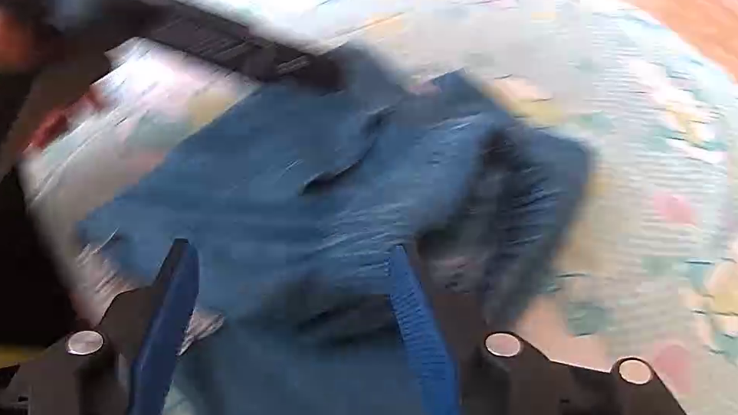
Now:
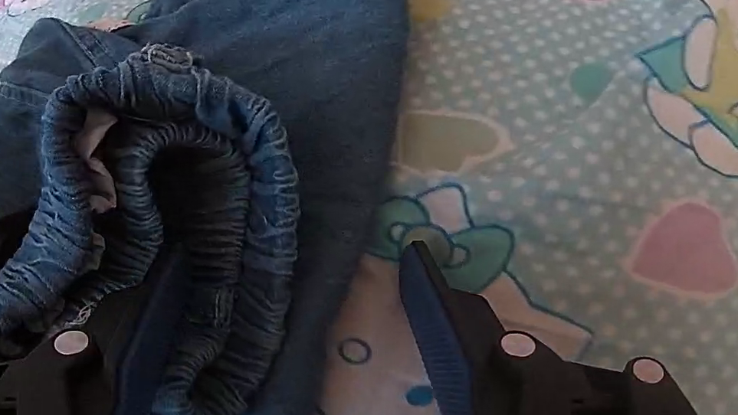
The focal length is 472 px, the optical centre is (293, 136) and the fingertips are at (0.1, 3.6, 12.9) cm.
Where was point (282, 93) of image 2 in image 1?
[491, 200]
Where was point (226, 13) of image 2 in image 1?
[481, 128]
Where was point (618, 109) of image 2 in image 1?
[665, 284]
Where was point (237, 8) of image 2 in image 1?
[489, 128]
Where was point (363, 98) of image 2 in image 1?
[537, 227]
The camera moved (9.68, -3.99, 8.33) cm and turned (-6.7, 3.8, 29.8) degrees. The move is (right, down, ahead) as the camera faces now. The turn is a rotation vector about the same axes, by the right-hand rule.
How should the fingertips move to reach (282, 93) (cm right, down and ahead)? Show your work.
Match in image 1: (491, 200)
Lens distortion: too large to triangulate
Depth by eye ≈ 13.8 cm
Right of the camera = (x - centre x) * depth / focal length = (282 - 293) * 13.8 / 472 = -0.3 cm
Down from the camera = (y - centre y) * depth / focal length = (93 - 136) * 13.8 / 472 = -1.3 cm
From the fingertips = (right, down, depth) - fingertips = (-0.3, -1.3, 13.8) - (0.1, 3.6, 12.9) = (-0.4, -4.9, 0.9) cm
Would closing now pinch that exact spot? no
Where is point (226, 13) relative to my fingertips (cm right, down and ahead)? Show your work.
Match in image 1: (481, 128)
Lens distortion: too large to triangulate
Depth by eye ≈ 16.2 cm
Right of the camera ≈ -2.4 cm
Down from the camera ≈ -4.4 cm
From the fingertips = (right, down, depth) - fingertips = (-2.4, -4.4, 16.2) - (0.1, 3.6, 12.9) = (-2.5, -8.0, 3.3) cm
Would closing now pinch that exact spot? no
